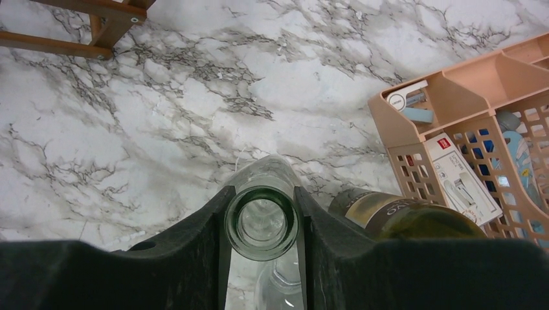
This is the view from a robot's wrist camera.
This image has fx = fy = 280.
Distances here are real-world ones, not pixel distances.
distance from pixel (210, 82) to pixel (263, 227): 11 inches
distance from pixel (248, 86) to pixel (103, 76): 8 inches
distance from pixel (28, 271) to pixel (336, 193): 14 inches
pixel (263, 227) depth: 5 inches
